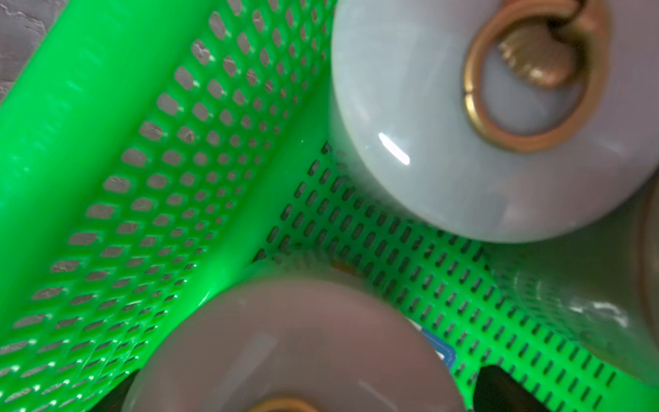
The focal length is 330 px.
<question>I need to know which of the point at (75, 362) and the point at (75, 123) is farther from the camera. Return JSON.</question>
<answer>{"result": "point at (75, 362)"}</answer>
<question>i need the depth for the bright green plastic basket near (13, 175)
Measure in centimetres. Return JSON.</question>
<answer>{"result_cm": 6.1}</answer>
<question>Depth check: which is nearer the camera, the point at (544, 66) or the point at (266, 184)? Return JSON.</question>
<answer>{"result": "point at (544, 66)"}</answer>
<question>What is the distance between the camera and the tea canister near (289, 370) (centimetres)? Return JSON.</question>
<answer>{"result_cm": 6.5}</answer>
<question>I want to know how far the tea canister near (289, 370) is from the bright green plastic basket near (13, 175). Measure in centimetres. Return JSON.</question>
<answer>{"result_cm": 6.5}</answer>
